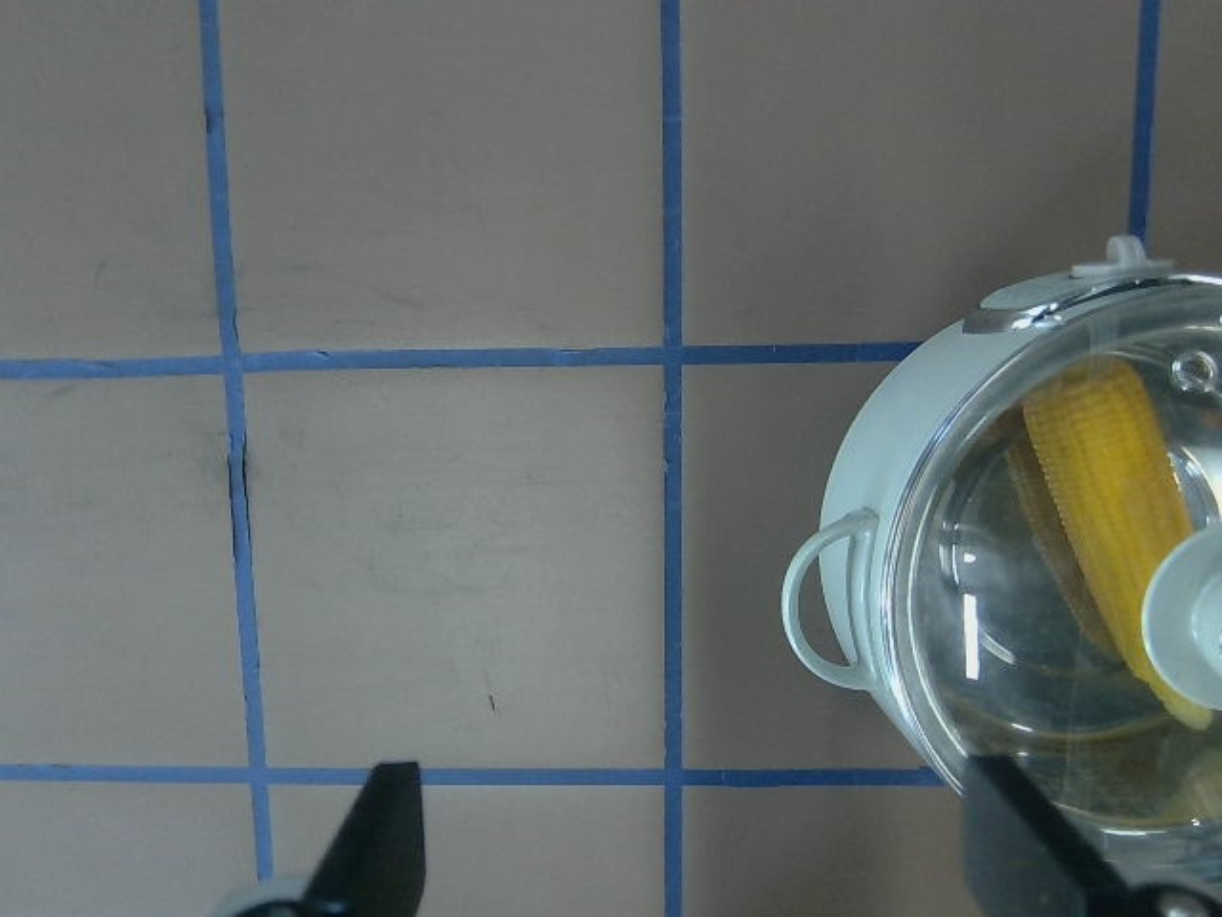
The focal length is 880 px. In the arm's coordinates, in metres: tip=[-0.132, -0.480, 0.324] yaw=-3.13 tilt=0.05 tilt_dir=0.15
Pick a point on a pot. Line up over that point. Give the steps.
Pot: at (892, 501)
Going straight down, the gripper lands at: (666, 499)
Offset right in the image ≈ 0.087 m
Offset up in the image ≈ 0.020 m
Image right, in the arm's axes = (cos(yaw), sin(yaw)) = (cos(-3.13), sin(-3.13)) = (-1.000, -0.012)
Image up, in the arm's axes = (-sin(yaw), cos(yaw)) = (0.012, -1.000)
Move = offset right × image right + offset up × image up = 0.087 × (-1.000, -0.012) + 0.020 × (0.012, -1.000) = (-0.087, -0.021) m
Goal = tip + move = (-0.132, -0.480) + (-0.087, -0.021) = (-0.219, -0.501) m
Distance to move = √((-0.087)² + (-0.021)²) = 0.089 m
Lined up before the move (within 0.02 m)? 0.089 ≥ 0.02, so no
